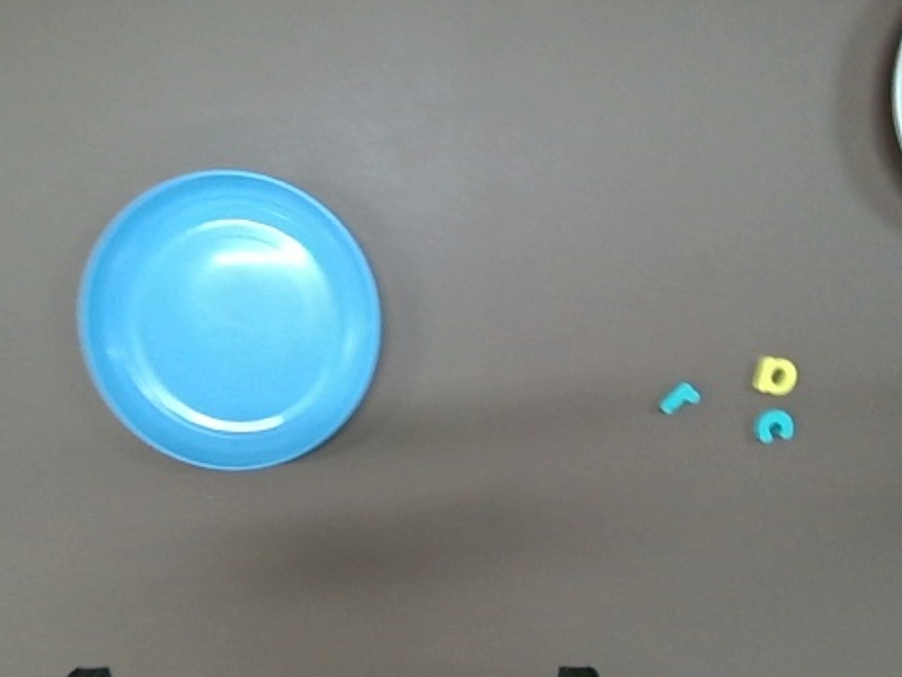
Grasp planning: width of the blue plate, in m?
0.200 m

